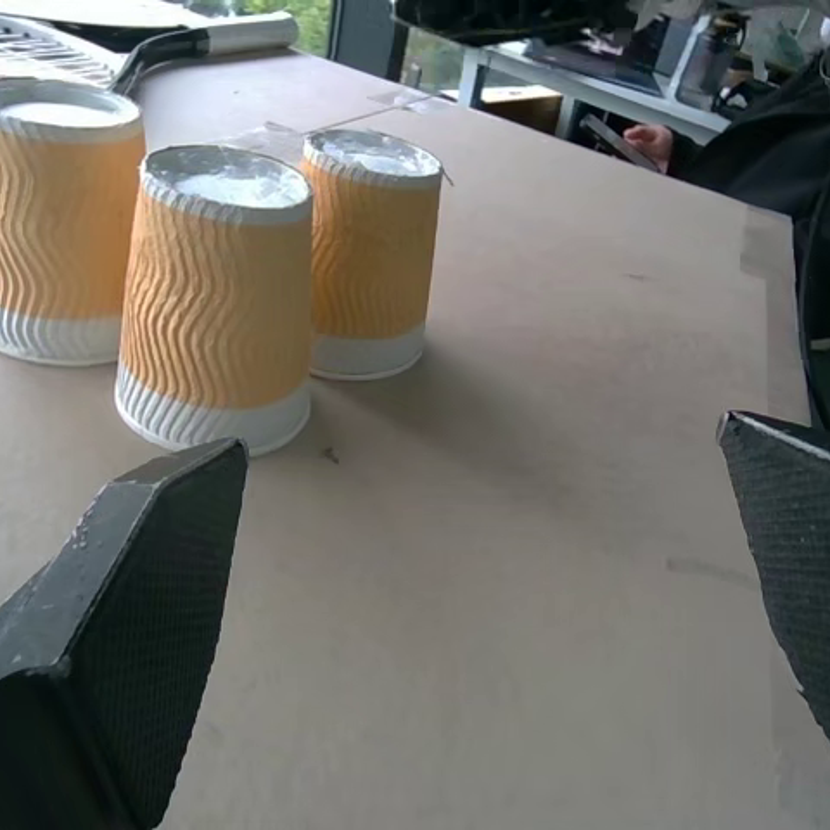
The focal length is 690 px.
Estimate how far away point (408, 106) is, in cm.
64.7
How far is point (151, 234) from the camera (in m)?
0.200
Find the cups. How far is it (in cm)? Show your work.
Pixel: (213, 293)
Opposite edges: (126, 291), (310, 307)
Size in the image = sqrt((310 - 126)**2 + (307 - 291)**2) = 185 px
Physical size ~ 5.8 cm
Depth = focal length * physical size / size in the image = 690 * 5.8 / 185 = 21.6 cm
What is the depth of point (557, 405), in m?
0.303
